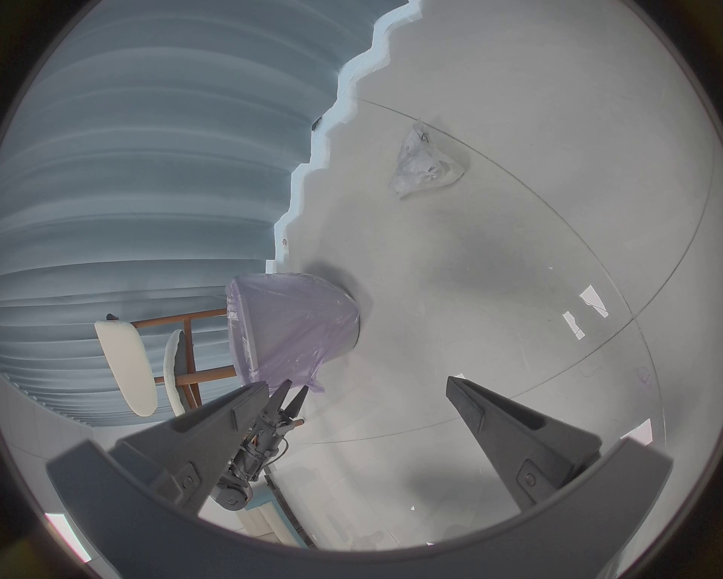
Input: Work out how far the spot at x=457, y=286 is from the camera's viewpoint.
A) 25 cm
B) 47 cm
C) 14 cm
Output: A)
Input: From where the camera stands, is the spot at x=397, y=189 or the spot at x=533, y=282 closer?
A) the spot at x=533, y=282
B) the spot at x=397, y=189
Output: A)
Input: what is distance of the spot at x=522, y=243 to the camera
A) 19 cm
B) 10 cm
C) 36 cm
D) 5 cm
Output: A)
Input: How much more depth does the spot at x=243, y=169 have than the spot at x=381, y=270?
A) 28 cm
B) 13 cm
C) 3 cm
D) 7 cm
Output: B)
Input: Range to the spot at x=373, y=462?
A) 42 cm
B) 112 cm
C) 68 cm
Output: A)
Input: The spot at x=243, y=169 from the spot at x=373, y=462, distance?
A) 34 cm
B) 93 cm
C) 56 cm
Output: B)
